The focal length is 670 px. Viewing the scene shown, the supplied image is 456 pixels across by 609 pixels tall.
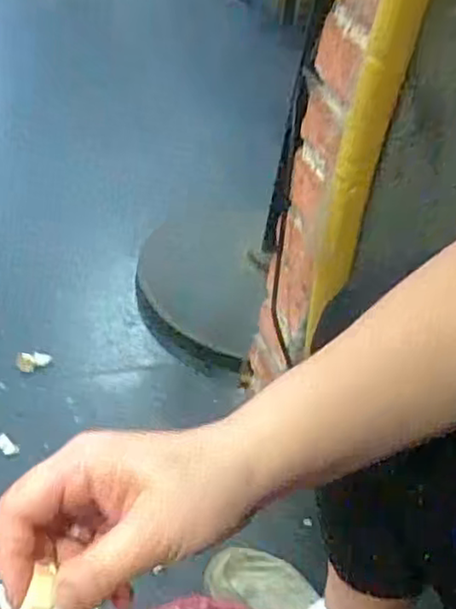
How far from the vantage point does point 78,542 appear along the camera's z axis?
1.022 feet

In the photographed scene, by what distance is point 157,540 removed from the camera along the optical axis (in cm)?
27.0

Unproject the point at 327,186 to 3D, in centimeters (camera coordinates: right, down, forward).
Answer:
(10.6, -11.8, 78.1)

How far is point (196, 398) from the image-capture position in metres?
0.978

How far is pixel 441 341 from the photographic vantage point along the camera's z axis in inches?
13.37

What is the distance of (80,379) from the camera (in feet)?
3.177

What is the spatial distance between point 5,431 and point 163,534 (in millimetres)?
672

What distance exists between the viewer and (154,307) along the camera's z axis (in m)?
1.058

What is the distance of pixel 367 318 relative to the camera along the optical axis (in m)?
0.351

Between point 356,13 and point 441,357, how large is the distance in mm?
413

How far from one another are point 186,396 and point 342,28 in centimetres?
50.6

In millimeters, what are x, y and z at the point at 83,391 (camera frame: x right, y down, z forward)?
(-208, 128, 957)

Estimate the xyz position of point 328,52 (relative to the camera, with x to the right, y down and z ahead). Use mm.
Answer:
(89, -219, 690)

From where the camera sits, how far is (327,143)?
75.6 centimetres

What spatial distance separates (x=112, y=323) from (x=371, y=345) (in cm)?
78.2

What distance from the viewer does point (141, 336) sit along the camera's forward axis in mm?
1072
